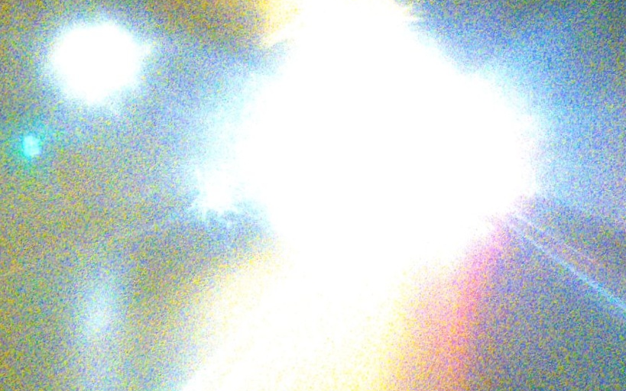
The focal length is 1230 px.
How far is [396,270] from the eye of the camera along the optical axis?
1048 inches

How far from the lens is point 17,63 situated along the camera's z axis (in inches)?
838

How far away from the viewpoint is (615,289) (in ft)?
42.0

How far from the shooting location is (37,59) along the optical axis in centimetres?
2204

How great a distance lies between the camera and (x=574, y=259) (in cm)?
1618

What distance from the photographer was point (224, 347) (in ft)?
30.5
